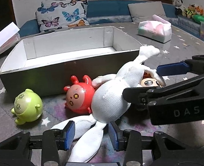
the blue sofa at <110, 8> depth	185.3 cm
straight-line distance the blue sofa at <110, 8> to point <69, 66>	195.3 cm
the butterfly-print cushion at <60, 14> z distance from camera	151.3 cm
point-to-point distance point <134, 16>–the butterfly-print cushion at <60, 14>	106.5 cm
